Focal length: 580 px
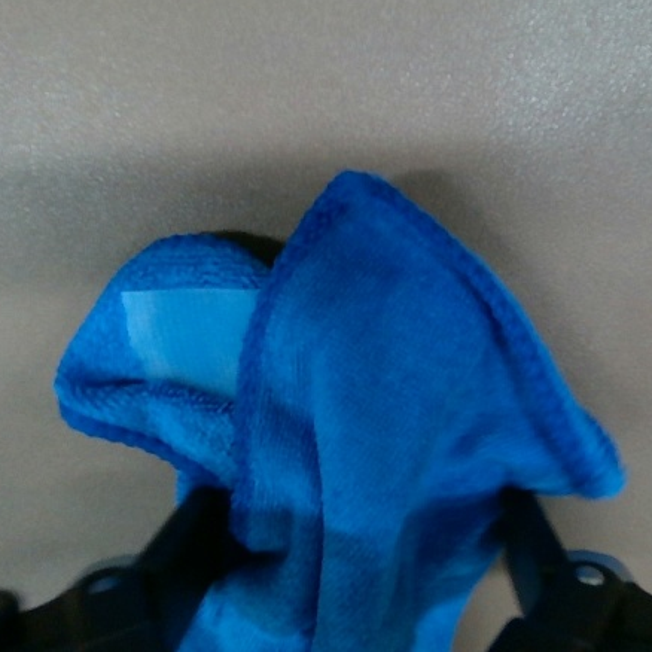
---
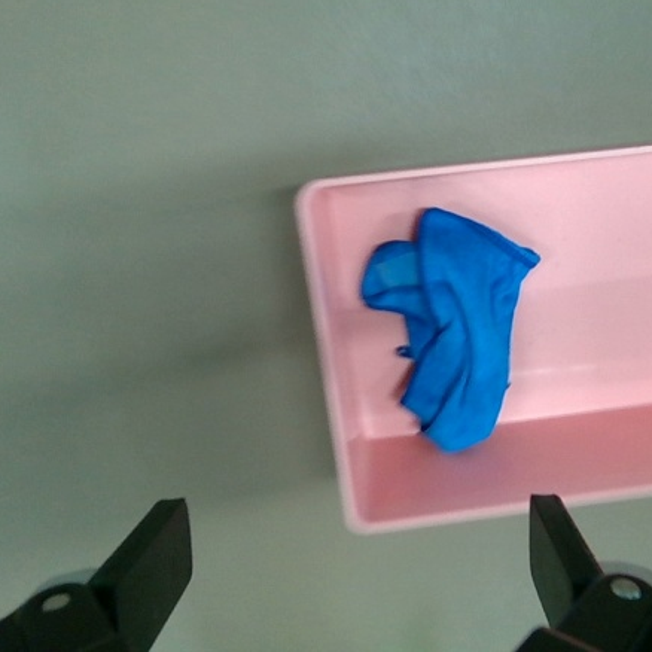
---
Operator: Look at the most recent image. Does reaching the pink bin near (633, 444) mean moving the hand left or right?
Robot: I'd say right.
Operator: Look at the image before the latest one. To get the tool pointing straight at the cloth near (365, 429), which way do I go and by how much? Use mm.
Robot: You'd go 4 mm right and 39 mm up.
